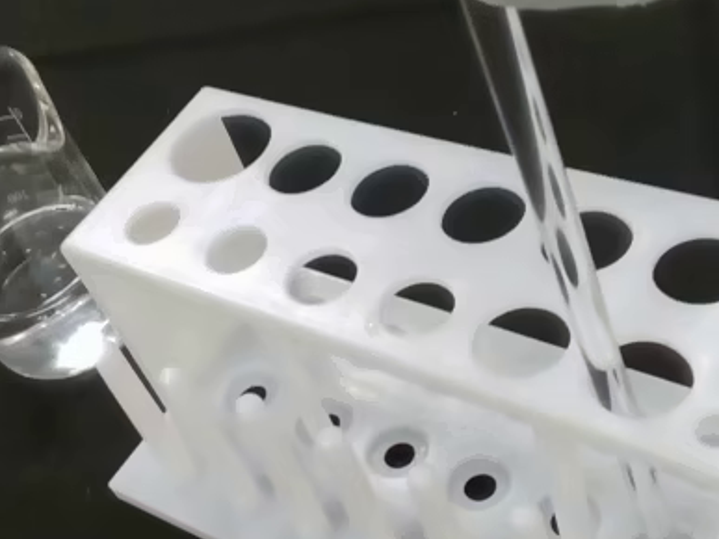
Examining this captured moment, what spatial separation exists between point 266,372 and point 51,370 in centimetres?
8.4

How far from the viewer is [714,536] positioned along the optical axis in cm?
30.1

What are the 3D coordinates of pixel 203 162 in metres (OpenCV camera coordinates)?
(-0.047, -0.032, 0.347)

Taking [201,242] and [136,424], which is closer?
[201,242]

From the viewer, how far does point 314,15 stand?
52.8 cm

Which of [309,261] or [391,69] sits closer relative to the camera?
[309,261]

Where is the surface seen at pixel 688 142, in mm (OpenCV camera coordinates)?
(119, -46, 413)

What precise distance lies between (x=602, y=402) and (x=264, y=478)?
0.462 feet

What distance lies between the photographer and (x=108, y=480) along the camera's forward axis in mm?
377

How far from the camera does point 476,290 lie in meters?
0.268

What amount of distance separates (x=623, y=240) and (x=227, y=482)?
5.56 inches

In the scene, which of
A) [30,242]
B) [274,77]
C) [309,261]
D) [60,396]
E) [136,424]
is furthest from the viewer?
[274,77]

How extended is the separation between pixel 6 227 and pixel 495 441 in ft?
0.556

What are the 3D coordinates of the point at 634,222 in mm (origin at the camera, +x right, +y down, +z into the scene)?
(66, -11, 272)

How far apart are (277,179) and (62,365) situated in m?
0.134

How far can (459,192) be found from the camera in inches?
11.56

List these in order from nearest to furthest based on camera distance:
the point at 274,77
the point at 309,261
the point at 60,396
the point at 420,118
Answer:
the point at 309,261
the point at 60,396
the point at 420,118
the point at 274,77

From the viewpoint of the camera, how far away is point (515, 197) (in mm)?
290

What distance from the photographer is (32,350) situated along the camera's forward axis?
0.405 metres

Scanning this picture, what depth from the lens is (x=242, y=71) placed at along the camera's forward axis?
1.687 feet

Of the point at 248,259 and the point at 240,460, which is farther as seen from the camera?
the point at 240,460

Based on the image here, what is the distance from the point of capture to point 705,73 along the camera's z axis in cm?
43.5

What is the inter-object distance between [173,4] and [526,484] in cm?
33.5
